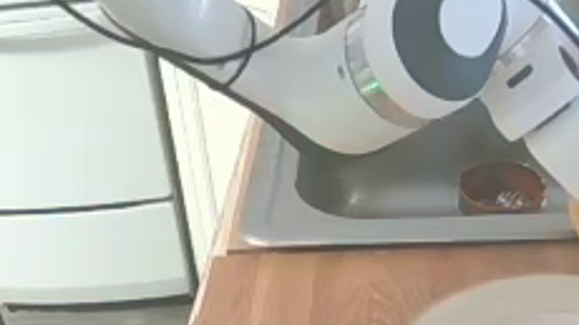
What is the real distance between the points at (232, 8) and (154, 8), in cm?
10.8
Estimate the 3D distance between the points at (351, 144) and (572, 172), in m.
0.16
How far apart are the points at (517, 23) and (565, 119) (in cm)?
7.9
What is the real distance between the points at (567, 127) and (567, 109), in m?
0.01
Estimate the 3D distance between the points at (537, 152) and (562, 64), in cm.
6.3
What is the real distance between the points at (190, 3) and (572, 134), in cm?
28.0
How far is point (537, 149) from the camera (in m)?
0.70
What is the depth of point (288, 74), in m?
0.72
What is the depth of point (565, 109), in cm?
69.2
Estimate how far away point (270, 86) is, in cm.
70.6
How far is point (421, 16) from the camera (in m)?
0.63
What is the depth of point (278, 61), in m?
0.71
